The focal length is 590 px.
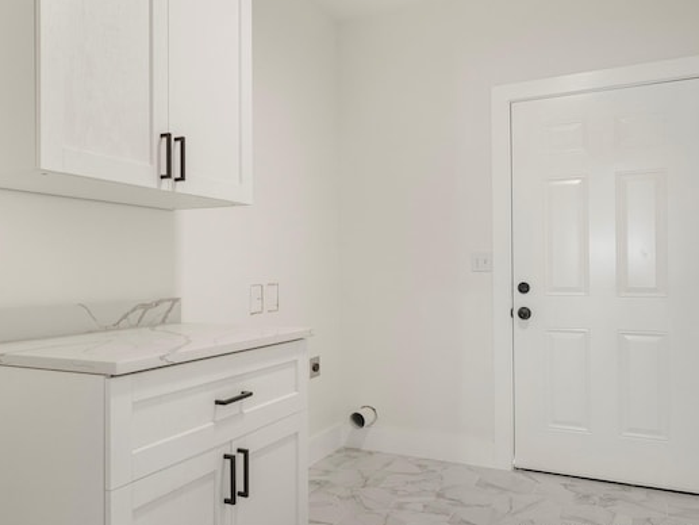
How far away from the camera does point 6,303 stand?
1.59 meters

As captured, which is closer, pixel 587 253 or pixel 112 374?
pixel 112 374

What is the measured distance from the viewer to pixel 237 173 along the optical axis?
1923 millimetres

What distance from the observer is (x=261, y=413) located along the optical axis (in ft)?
5.48

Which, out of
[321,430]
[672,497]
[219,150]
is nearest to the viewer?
[219,150]

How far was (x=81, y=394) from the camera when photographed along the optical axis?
3.98 feet

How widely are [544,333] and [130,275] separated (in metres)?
2.01

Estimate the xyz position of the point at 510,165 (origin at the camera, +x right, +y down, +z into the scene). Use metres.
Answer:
(0.83, -0.50, 3.05)

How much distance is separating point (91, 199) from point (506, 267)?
6.68 feet

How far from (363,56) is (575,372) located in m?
2.10

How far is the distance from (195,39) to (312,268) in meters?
1.65

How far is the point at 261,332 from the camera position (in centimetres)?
178

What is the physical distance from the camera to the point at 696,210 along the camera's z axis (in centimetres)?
269

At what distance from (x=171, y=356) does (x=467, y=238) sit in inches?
83.1

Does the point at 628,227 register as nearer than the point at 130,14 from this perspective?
No

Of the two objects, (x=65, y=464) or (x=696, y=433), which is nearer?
(x=65, y=464)

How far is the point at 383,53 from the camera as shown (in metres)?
3.39

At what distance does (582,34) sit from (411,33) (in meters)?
0.90

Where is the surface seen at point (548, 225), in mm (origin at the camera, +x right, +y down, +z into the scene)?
(993, -186, 2971)

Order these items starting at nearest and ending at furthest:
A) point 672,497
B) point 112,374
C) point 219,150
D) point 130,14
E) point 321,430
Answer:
point 112,374, point 130,14, point 219,150, point 672,497, point 321,430

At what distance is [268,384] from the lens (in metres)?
1.71

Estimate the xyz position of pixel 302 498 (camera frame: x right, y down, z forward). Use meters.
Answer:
(-0.15, 0.74, 1.85)

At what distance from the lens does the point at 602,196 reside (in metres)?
2.86
